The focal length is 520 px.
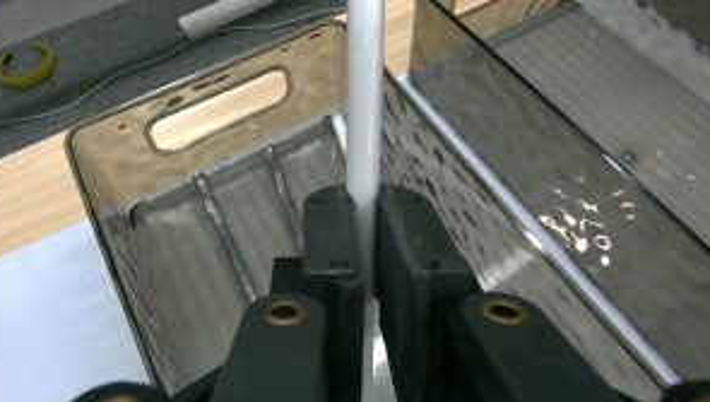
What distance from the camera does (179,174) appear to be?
0.308m

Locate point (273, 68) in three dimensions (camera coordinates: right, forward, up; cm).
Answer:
(-4.5, 28.2, 7.2)

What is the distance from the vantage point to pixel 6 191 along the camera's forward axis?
0.337 m

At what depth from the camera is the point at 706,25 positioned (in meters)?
0.324

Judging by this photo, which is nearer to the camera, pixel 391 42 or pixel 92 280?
pixel 92 280

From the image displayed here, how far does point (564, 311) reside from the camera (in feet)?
0.696

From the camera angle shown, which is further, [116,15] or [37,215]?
[116,15]

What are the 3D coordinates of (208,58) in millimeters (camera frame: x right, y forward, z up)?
(-378, 1314, 365)

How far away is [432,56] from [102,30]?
1.345 metres

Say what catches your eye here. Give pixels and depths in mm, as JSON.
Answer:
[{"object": "white stick", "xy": [364, 49], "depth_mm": 94}]

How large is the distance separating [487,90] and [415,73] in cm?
7.4

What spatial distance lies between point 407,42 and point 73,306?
0.294m

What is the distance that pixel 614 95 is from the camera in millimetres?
349

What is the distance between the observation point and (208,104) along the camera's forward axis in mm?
282

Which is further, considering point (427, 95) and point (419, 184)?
point (427, 95)

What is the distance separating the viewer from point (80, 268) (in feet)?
0.939

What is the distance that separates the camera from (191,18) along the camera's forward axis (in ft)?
4.421

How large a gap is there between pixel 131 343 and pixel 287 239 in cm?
9.8
